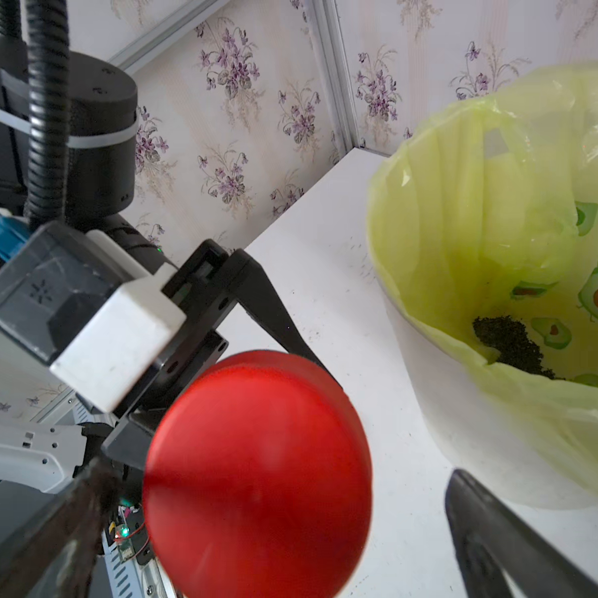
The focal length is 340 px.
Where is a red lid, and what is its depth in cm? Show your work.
Location: (257, 484)
Opposite edges: (145, 474), (371, 474)
Span in pixels = 371 − 145 = 226 px
Physical span ≈ 6.5 cm
Depth = focal length × physical span / span in pixels = 340 × 6.5 / 226 = 9.8 cm
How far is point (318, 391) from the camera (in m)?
0.098
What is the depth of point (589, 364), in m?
0.346
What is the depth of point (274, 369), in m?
0.098
